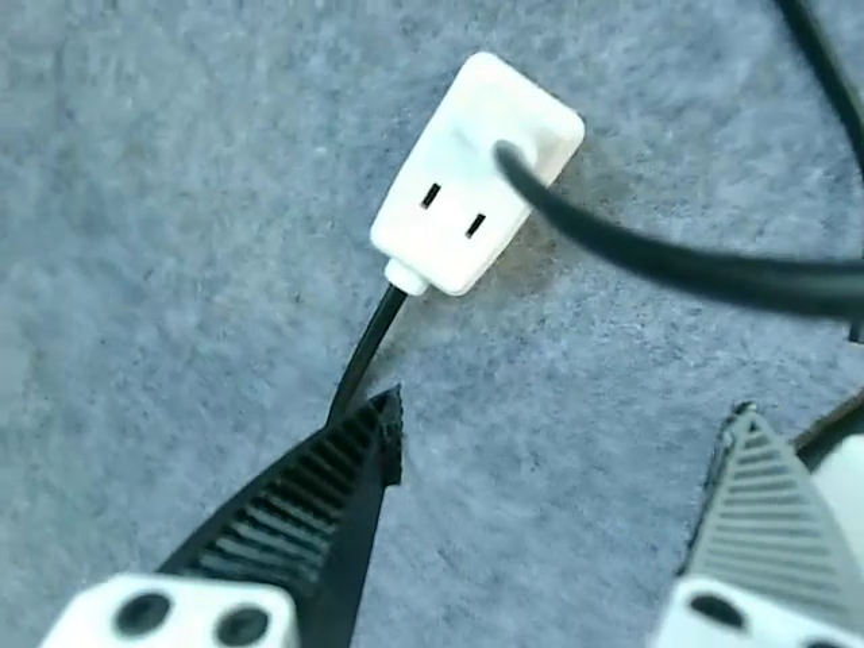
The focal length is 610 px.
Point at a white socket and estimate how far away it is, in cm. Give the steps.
Position in the image: (473, 177)
Edge pixels: (394, 285), (535, 85)
Apparent span = √((535 − 394)² + (285 − 85)²) = 245 px
Actual span ≈ 6.0 cm
Distance = focal length × actual span ÷ apparent span = 610 × 6.0 ÷ 245 = 14.9 cm
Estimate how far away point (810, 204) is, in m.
0.150
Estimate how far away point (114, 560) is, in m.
0.245
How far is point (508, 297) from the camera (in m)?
0.175
